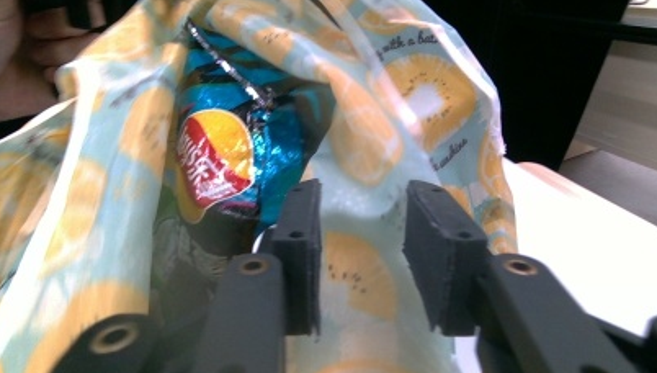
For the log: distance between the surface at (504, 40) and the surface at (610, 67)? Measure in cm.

39.8

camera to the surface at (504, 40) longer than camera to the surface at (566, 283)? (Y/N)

Y.

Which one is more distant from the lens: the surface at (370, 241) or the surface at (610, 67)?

surface at (610, 67)

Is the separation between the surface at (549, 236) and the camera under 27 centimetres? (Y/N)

N.

